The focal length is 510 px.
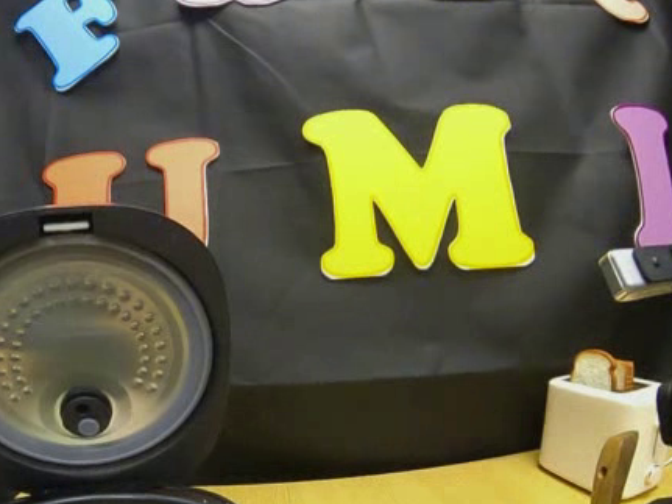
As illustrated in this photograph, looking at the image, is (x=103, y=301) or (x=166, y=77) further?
(x=166, y=77)

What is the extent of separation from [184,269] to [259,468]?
51.7 cm

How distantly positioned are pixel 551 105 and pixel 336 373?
23.72 inches

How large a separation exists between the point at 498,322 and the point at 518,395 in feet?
0.446

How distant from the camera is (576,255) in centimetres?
70.8

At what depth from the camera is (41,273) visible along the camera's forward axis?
26.7 centimetres

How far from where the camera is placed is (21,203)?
0.715 metres

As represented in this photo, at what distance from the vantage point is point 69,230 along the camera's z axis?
0.862 feet

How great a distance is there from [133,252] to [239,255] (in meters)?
0.440

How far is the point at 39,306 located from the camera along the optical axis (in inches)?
10.76

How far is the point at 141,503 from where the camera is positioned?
297mm

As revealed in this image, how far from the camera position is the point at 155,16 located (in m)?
0.805

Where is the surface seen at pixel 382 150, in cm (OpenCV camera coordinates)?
(7.8, -17.2, 73.8)

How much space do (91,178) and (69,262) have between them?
0.539 meters

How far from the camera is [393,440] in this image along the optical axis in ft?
2.297

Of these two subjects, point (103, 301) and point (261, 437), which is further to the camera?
point (261, 437)

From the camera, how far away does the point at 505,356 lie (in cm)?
70.4

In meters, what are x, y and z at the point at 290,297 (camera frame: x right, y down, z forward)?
(-0.065, 0.074, 0.712)

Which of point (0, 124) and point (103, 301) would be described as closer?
point (103, 301)

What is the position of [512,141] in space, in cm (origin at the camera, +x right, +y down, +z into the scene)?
(28.8, -19.9, 73.0)

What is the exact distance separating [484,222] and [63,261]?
0.597 meters
